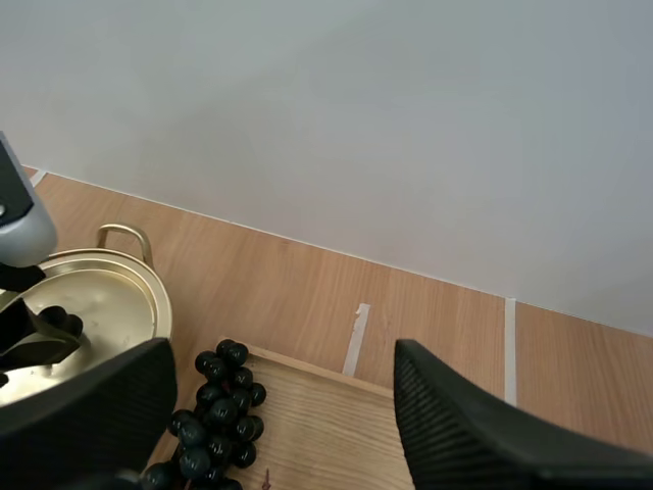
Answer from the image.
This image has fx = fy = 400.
(1) depth check: the point at x=618, y=62 vs the point at x=225, y=315, which is farther
Solution: point at x=225, y=315
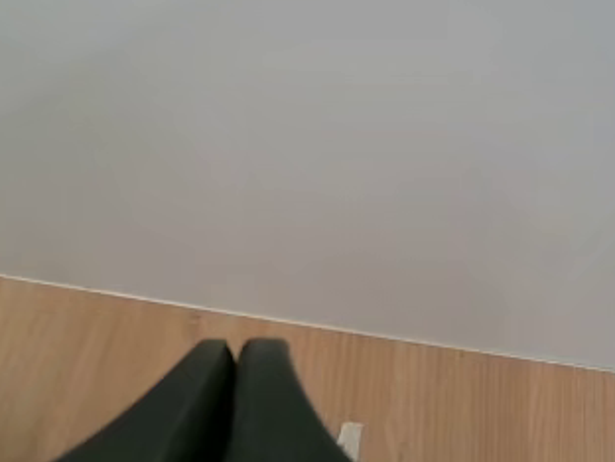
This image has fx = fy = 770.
(2) depth check: the point at x=531, y=79 vs the point at x=456, y=231, which is farther
Solution: point at x=456, y=231
